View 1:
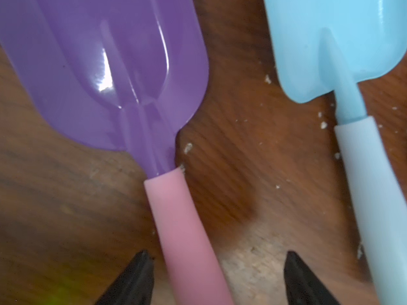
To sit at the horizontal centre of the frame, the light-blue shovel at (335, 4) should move left.
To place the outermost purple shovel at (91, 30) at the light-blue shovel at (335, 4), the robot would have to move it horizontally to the right in the image.
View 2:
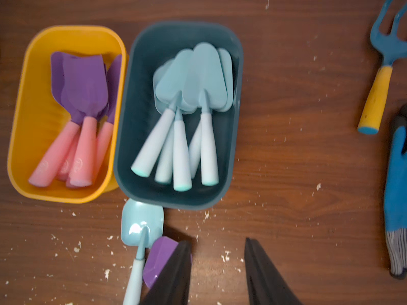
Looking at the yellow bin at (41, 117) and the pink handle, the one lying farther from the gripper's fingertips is the yellow bin.
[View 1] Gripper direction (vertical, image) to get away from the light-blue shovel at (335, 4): down.
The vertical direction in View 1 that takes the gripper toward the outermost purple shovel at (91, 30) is up.
